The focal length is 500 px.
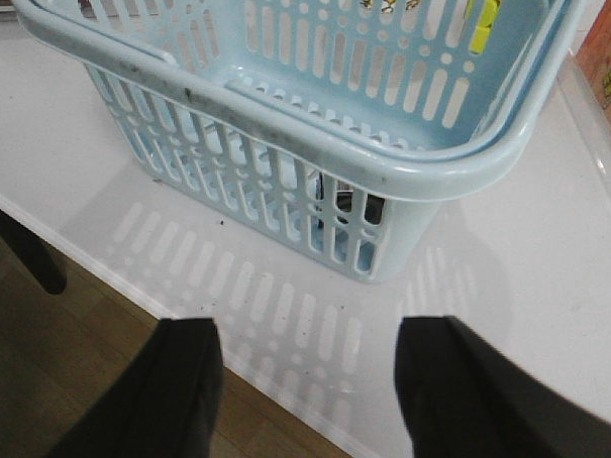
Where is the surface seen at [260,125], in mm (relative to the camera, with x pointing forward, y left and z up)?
(241, 22, 51)

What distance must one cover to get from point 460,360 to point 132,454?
0.193ft

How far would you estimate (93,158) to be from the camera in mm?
461

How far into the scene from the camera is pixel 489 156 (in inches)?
8.91

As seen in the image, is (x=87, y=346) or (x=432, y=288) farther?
(x=87, y=346)

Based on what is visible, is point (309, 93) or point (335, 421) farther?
point (309, 93)

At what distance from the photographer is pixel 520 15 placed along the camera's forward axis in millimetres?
342

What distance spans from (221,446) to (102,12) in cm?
93.7

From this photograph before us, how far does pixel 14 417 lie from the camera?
1.104 m

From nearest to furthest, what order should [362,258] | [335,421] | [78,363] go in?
[335,421]
[362,258]
[78,363]

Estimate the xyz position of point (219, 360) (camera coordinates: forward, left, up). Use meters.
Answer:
(0.109, 0.019, -0.029)

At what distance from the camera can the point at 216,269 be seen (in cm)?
40.2

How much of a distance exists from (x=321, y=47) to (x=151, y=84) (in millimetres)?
261

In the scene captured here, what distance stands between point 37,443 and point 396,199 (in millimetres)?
1149

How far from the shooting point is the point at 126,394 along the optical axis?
84 millimetres

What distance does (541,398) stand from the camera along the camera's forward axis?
0.079 meters

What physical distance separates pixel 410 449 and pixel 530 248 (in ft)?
0.635

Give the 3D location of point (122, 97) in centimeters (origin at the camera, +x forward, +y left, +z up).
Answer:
(34.8, 12.9, 9.3)

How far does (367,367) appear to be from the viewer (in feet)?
1.192

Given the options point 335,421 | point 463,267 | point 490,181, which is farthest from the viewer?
point 463,267

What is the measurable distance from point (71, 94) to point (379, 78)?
0.311 meters

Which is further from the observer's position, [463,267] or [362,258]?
[463,267]

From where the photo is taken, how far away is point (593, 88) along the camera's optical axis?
50.7 centimetres
